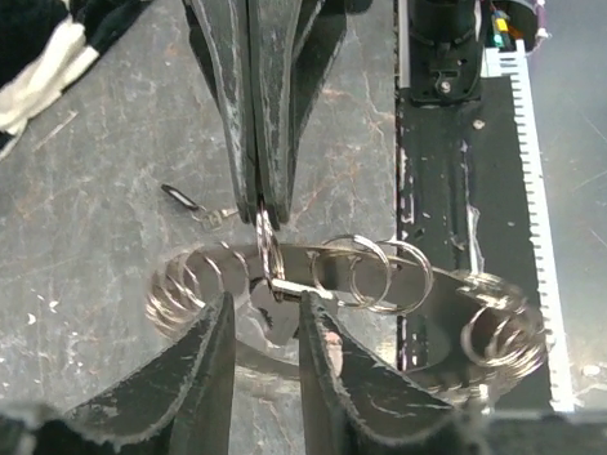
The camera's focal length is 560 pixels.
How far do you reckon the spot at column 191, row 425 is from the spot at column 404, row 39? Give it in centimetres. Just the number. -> 61.1
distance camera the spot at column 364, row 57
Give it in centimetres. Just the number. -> 62.2
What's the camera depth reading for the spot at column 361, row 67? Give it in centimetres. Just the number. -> 61.6
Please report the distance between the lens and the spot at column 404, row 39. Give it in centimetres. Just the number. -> 62.6
